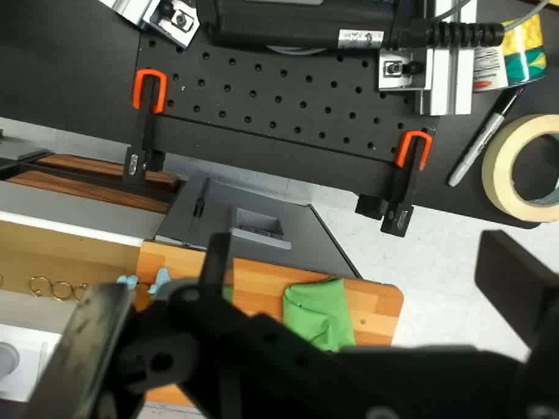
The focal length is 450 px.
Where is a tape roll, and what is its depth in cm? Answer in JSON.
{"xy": [550, 207], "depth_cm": 56.4}
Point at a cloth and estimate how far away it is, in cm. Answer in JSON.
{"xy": [317, 319], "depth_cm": 65.8}
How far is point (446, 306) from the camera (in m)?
1.316
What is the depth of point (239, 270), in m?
0.657
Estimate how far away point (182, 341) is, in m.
0.097
